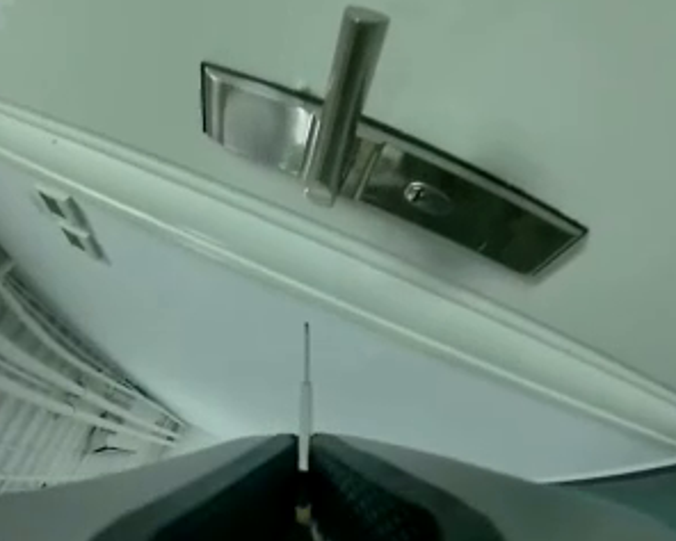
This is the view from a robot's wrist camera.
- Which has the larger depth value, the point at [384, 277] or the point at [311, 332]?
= point at [311, 332]
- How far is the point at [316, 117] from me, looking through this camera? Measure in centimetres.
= 24.0
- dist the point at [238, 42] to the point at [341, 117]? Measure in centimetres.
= 11.8
